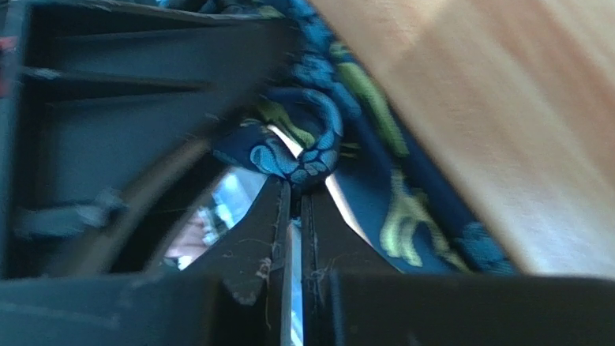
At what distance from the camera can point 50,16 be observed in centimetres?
13.8

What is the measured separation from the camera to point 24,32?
13.0 cm

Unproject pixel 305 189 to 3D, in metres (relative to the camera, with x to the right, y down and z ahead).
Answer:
(0.000, 0.004, 0.133)

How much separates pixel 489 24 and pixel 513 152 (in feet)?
0.088

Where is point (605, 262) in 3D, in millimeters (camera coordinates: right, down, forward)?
(54, 16, 93)

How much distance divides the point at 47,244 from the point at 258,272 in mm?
66

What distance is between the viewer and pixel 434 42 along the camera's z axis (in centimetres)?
10.5

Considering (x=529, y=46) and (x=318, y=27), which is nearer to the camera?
(x=529, y=46)

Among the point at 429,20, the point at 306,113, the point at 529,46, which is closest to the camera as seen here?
the point at 529,46

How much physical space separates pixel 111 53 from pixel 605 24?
0.409ft

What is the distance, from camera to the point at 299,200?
0.415 feet

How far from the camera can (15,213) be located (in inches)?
4.60

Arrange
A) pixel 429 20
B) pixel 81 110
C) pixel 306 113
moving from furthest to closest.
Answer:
pixel 306 113 > pixel 81 110 > pixel 429 20

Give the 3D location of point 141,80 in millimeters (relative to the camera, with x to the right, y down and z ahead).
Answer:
(-46, -26, 138)

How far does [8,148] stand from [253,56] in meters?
0.068

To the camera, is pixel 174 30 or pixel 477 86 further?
pixel 174 30

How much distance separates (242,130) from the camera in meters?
0.155

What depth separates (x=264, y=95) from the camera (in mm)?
164

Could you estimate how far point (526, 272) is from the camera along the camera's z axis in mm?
119

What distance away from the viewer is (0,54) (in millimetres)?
135

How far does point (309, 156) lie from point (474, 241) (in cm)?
4.9

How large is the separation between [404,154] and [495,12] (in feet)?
0.194
